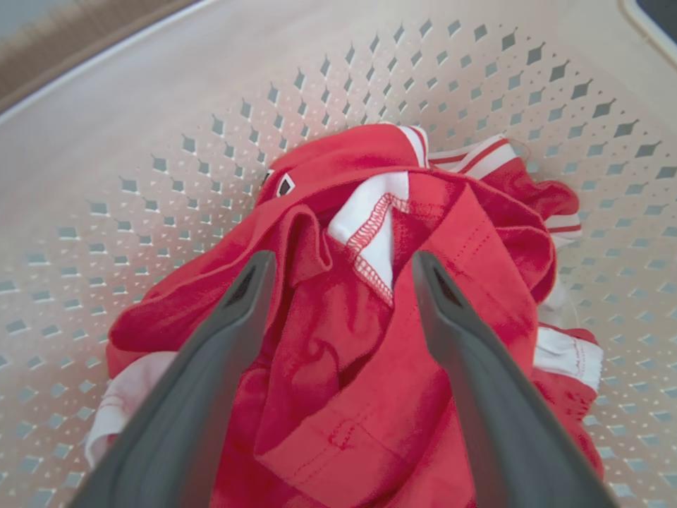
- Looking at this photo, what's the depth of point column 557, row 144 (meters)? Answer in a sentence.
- The image puts point column 557, row 144 at a depth of 0.170 meters.
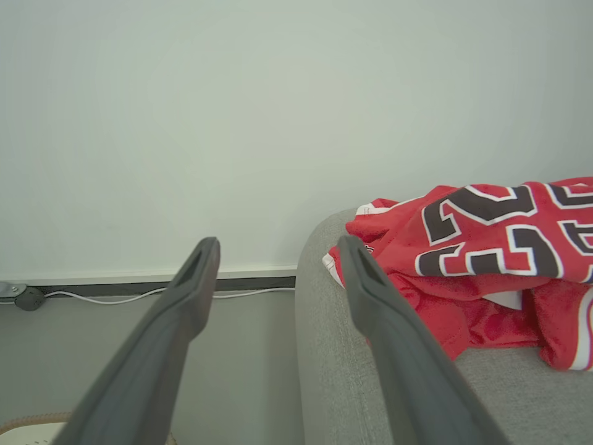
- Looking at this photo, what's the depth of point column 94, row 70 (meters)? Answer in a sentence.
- The image puts point column 94, row 70 at a depth of 0.440 meters.
